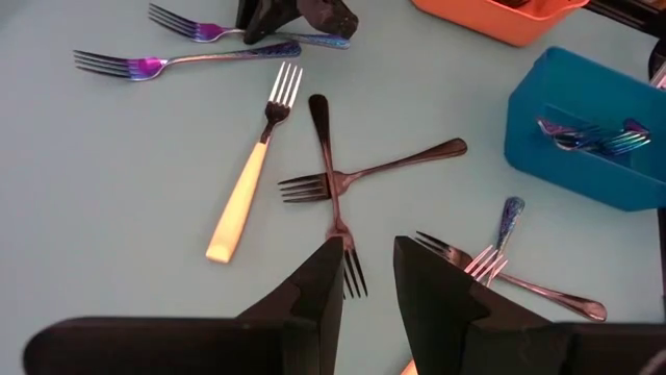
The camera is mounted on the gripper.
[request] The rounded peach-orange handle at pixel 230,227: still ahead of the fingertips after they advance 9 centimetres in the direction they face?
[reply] Yes.
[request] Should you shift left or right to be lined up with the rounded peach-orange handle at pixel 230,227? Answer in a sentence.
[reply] To reach the rounded peach-orange handle at pixel 230,227, the hand has to go left.
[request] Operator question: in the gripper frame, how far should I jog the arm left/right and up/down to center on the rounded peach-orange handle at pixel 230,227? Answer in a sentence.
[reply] To center the rounded peach-orange handle at pixel 230,227 on the tool axis, the gripper moves 9.5 centimetres left and 6.4 centimetres down.
